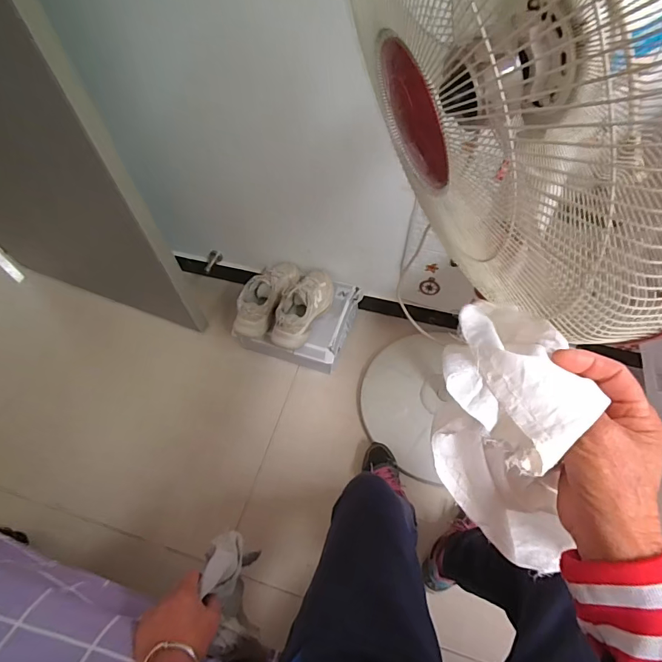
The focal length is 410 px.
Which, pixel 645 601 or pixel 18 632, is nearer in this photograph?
pixel 645 601

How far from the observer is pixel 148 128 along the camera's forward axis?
40.63 inches

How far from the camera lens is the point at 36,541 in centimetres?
107.4

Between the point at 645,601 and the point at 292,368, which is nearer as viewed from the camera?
the point at 645,601

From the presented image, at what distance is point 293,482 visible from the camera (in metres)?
1.048

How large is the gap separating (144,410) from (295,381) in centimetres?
44.9

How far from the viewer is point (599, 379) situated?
0.276 metres

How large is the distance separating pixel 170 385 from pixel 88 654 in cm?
76.2

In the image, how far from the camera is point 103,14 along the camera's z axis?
0.848m

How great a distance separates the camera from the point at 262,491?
3.336 feet

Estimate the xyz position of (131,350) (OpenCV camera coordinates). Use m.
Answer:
(-0.549, 0.053, 1.117)

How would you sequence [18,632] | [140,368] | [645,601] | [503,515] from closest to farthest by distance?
[645,601], [503,515], [18,632], [140,368]

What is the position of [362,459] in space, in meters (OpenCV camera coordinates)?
(0.079, 0.319, 1.013)

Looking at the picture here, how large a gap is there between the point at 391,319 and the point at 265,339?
385 mm

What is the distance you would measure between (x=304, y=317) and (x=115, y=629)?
2.327ft

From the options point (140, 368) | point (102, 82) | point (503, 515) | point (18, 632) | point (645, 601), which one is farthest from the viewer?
point (140, 368)

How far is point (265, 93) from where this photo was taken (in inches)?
48.62

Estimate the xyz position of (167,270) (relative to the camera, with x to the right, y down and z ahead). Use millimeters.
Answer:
(-413, -152, 1025)

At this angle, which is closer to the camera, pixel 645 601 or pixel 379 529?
pixel 645 601

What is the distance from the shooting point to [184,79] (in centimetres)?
107.3

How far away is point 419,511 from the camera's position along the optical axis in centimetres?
97.9

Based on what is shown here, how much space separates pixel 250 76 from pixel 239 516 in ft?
3.930

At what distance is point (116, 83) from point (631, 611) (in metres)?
1.169
